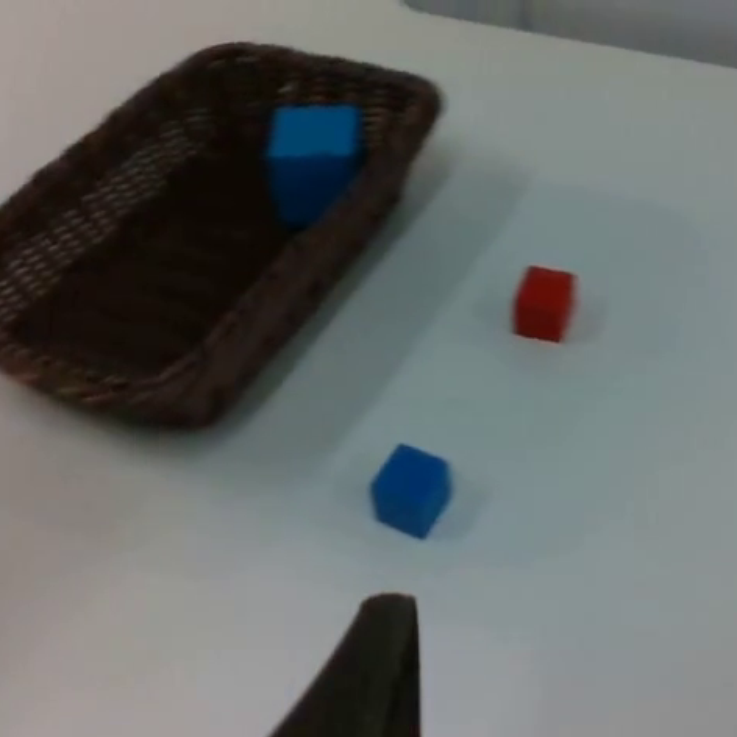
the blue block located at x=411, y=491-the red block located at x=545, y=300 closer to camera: the blue block
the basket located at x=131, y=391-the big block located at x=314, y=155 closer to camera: the basket
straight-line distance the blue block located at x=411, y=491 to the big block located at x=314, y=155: 23cm
